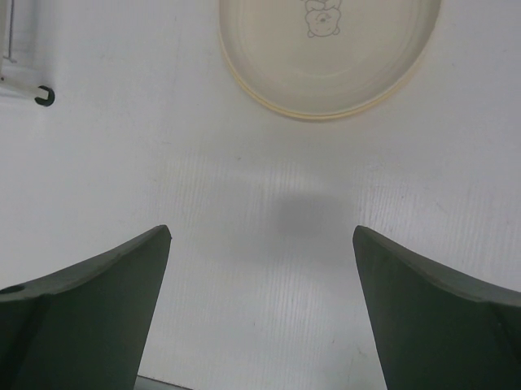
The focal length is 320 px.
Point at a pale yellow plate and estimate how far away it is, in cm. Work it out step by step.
Location: (312, 58)
Endpoints: (226, 59), (418, 59)
Span in the image = 418 − 226 = 192 px
Physical span ≈ 17.5 cm
Depth = focal length × physical span / span in the image = 320 × 17.5 / 192 = 29.2 cm
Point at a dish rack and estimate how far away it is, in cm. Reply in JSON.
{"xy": [42, 93], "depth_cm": 36.5}
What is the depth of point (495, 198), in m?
0.29
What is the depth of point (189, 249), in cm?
34.8
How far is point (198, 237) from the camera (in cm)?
34.5
